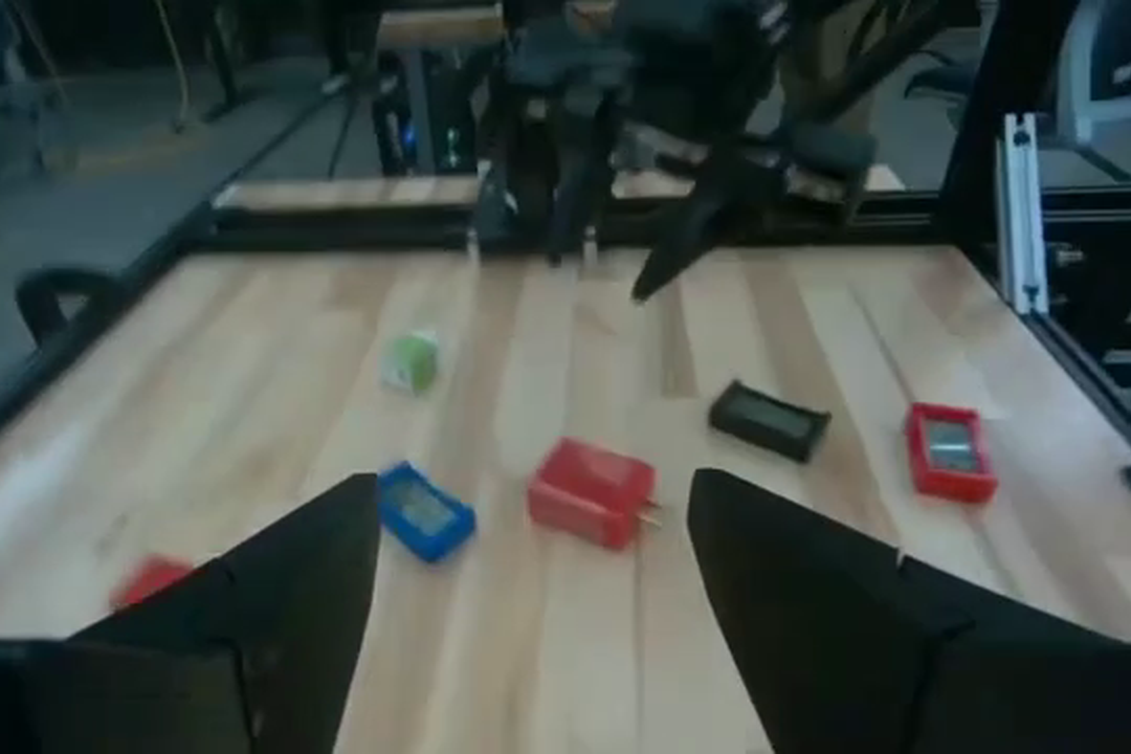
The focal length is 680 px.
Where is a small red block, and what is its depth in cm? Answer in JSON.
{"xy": [149, 572], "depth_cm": 36.5}
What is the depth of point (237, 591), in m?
0.07
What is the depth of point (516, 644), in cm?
32.7
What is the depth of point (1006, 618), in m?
0.06
